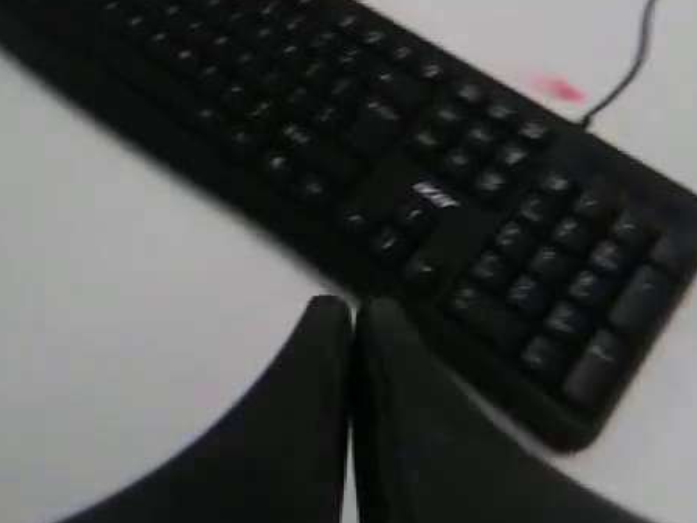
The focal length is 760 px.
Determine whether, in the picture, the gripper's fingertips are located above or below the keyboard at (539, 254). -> below
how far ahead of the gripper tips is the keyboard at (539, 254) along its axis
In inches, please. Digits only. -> 8.3
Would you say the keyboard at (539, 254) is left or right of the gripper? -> right
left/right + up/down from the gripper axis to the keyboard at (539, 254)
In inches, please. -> 3.5 to the right, 3.2 down
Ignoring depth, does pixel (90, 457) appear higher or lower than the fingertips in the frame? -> lower
